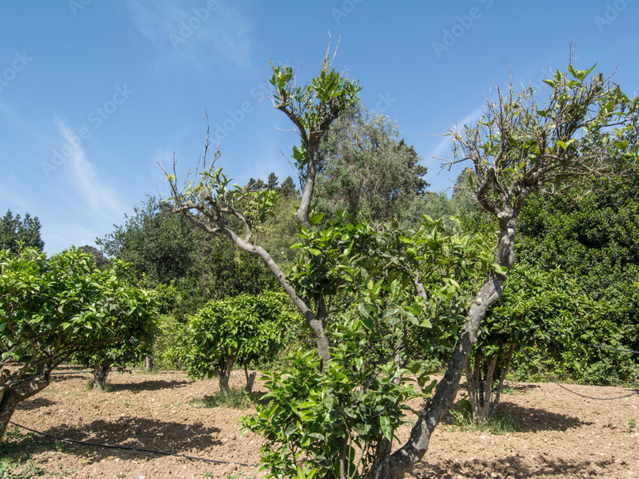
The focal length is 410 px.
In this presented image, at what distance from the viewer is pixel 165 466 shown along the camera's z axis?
158 inches

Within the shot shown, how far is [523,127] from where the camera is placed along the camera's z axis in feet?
9.62

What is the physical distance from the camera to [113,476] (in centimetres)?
369

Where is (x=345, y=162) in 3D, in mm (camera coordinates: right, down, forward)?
(1086, -3268, 17752)

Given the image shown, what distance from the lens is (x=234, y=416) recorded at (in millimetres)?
6193

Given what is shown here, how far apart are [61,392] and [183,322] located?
21.0 feet

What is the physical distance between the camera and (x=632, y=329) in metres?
9.25

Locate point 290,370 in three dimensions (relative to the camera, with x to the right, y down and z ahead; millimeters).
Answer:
(-165, 742, 2352)

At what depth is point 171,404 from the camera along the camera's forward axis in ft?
23.5

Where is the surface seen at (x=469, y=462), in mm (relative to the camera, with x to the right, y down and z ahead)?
(1470, 2205, 4192)

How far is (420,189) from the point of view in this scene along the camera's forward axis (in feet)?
79.7

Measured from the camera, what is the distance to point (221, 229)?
309cm

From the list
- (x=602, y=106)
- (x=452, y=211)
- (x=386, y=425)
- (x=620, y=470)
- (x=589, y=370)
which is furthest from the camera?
(x=452, y=211)

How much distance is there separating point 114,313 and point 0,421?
1.68 m

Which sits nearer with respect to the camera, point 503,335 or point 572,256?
point 503,335

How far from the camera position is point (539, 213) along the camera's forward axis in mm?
11712

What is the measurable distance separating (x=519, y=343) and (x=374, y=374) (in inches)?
141

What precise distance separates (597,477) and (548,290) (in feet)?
7.35

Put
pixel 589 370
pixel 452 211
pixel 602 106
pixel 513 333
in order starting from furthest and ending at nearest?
pixel 452 211 → pixel 589 370 → pixel 513 333 → pixel 602 106

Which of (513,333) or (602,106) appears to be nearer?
(602,106)

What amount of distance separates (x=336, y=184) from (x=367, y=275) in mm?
14392

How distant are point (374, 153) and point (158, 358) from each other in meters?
11.4

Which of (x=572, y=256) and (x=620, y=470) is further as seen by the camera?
(x=572, y=256)
